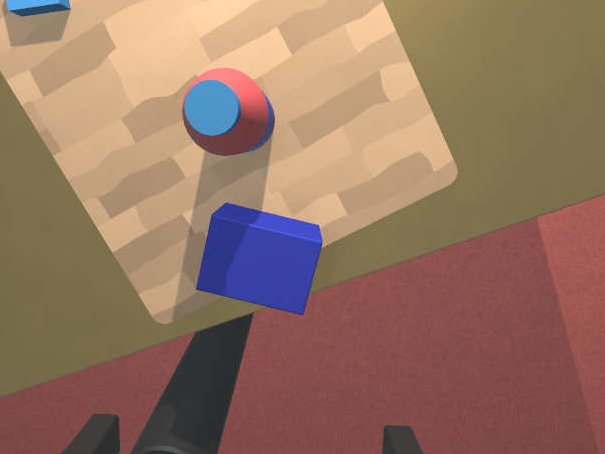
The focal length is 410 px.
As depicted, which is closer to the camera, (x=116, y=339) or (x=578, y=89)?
(x=578, y=89)

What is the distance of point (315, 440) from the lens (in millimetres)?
1234

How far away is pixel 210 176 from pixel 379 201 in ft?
0.504

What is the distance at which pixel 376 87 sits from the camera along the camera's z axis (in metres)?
0.351

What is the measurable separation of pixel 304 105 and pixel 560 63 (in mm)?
214

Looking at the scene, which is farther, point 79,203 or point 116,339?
point 116,339

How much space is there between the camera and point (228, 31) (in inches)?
13.37

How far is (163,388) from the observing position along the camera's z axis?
1195mm

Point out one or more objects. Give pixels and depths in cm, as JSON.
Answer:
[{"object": "bottle", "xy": [225, 112], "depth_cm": 22.5}, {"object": "block", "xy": [260, 258], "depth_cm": 31.4}]

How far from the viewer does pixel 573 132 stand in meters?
0.361

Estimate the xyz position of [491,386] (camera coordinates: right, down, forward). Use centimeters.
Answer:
(53.5, 45.3, 120.1)

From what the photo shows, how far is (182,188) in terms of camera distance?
0.367 metres

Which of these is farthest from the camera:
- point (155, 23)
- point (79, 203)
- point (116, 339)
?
point (116, 339)

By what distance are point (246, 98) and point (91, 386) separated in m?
1.247

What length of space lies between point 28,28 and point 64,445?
133.0cm

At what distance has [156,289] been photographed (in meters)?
0.386

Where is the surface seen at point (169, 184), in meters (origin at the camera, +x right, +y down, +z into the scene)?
(-0.121, -0.039, 0.366)

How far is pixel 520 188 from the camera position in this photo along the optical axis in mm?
371
